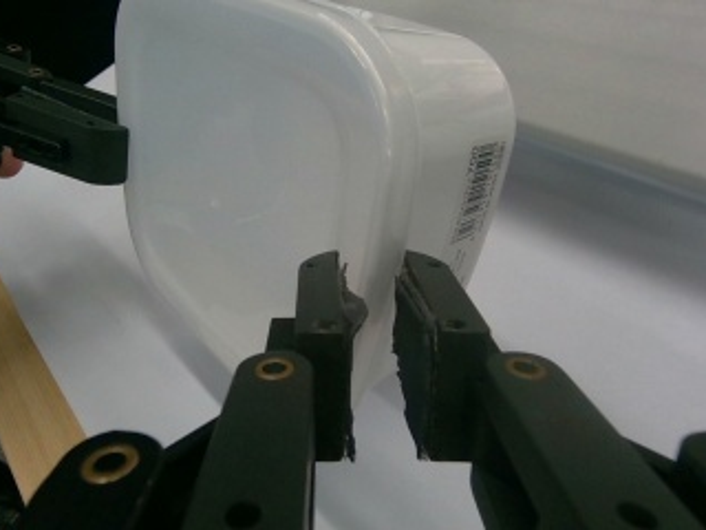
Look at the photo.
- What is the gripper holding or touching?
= The gripper's jaws are at the edge of a white plastic container, but they are open and don't clearly grip it.
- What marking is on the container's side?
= A black barcode
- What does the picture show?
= A white plastic container is tilted up on a white surface, with black gripper jaws in front of it and another black gripper-like part at its left side.
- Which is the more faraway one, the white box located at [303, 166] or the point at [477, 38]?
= point at [477, 38]
